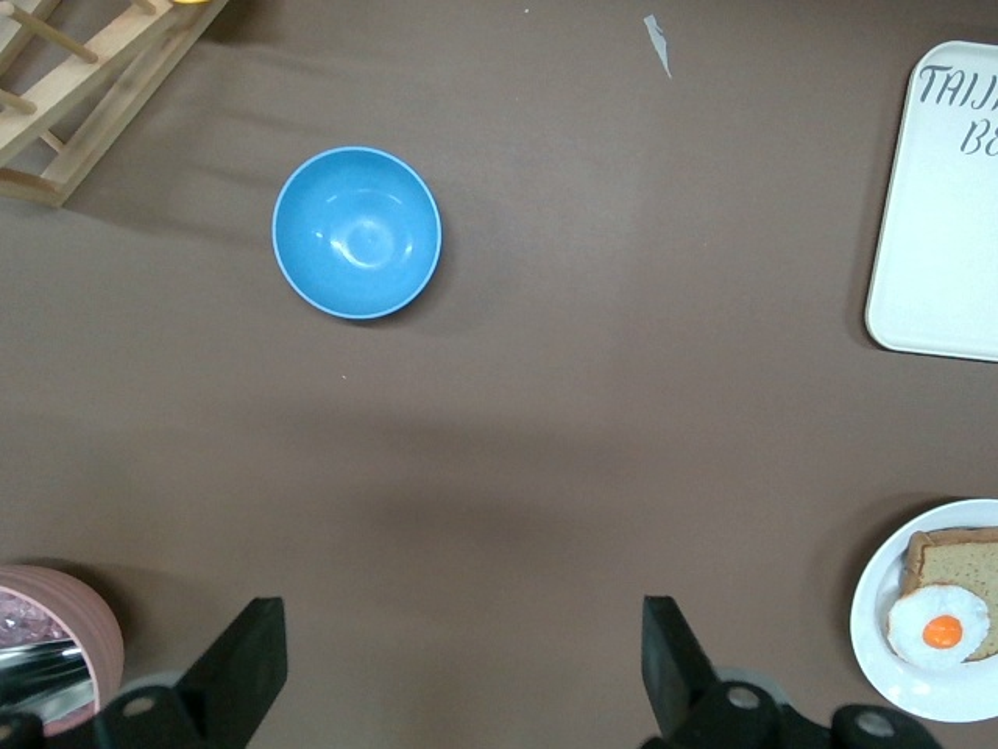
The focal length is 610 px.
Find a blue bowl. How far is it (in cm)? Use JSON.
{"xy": [354, 214], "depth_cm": 51.2}
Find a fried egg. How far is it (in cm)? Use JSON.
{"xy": [941, 623], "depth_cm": 55.4}
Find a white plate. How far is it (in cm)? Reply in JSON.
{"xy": [955, 695], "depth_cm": 58.6}
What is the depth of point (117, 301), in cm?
53.2
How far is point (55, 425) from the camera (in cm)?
54.6
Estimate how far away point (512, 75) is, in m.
0.51
